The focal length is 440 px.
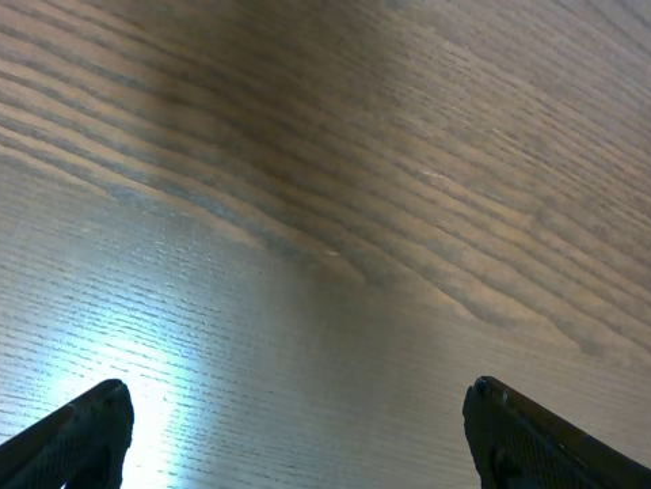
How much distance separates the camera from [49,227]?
0.651 ft

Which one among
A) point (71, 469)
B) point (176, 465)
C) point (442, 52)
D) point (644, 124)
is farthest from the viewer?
point (644, 124)

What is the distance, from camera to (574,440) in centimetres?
6.8

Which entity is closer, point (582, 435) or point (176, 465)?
point (582, 435)

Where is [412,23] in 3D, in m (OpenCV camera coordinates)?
(0.047, -0.119, 0.241)

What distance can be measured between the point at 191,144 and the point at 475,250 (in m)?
0.172

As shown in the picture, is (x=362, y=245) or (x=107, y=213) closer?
(x=107, y=213)

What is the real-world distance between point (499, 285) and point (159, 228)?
0.200 m

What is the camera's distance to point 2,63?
0.186 metres

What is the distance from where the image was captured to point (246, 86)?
218 mm

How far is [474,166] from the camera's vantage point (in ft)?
0.856

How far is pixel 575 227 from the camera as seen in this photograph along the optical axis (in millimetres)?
287

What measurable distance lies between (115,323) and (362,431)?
15.0cm

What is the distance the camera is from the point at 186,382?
22.5 centimetres

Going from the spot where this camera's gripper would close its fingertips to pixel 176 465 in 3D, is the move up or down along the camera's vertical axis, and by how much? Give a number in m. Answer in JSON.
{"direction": "down", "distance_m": 0.083}

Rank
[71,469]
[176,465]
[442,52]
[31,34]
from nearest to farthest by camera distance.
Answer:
[71,469] < [31,34] < [176,465] < [442,52]

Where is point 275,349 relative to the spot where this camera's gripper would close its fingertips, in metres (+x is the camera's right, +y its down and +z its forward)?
(-0.021, 0.023, 0.142)

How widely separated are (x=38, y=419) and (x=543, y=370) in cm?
29.3

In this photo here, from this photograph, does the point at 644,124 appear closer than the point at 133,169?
No

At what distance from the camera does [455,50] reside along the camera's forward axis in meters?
0.250

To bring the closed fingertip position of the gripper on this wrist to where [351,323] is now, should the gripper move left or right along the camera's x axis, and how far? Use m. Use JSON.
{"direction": "right", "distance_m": 0.021}

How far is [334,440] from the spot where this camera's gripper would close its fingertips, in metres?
0.177

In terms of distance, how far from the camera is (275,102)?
0.224 meters

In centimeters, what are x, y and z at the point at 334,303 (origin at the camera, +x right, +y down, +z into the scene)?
(0.4, 3.3, 24.4)

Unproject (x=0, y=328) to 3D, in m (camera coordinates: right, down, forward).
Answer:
(-0.153, 0.039, 0.196)

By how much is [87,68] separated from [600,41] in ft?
0.961

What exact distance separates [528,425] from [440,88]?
8.38 inches
